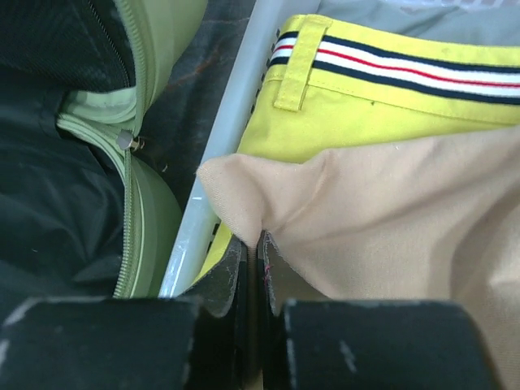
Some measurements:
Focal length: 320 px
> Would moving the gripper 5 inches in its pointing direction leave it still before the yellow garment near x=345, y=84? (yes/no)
no
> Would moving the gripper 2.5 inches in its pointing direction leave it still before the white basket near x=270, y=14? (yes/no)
yes
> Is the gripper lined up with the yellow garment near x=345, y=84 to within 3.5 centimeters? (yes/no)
no
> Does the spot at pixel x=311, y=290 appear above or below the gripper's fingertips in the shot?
below
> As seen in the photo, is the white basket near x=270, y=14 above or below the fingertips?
above
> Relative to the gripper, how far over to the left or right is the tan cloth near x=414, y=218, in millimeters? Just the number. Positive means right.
71
